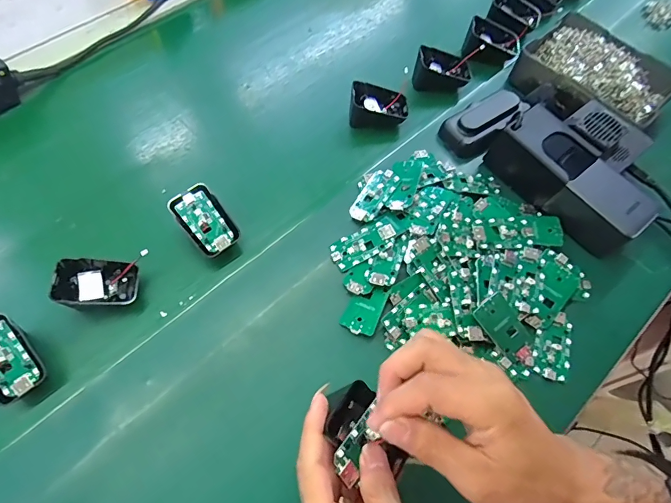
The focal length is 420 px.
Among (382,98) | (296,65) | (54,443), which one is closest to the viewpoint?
(54,443)

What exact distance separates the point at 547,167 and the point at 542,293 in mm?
123

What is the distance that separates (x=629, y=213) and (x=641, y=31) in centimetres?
42.4

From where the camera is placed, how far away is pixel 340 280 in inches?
15.81

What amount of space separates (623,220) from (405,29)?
38.1 cm

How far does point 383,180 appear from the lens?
0.439 meters

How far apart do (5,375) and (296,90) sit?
430mm

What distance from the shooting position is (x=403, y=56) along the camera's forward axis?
21.89 inches

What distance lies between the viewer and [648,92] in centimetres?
51.4

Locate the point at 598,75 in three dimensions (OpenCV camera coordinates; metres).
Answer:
(0.302, -0.203, 0.497)

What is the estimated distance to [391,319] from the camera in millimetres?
377

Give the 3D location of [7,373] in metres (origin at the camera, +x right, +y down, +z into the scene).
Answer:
(-0.274, 0.102, 0.336)

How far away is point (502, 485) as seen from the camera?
0.234m

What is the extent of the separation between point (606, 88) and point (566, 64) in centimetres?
5.6

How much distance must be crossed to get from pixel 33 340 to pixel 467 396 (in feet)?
1.262

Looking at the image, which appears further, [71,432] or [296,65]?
[296,65]

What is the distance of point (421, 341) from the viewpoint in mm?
261

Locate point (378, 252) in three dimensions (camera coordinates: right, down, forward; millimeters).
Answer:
(41, 1, 407)

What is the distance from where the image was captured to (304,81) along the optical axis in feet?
1.760

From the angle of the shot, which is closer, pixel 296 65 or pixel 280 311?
pixel 280 311

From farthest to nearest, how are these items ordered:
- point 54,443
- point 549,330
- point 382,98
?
point 382,98 → point 549,330 → point 54,443

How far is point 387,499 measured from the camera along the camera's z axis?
248mm
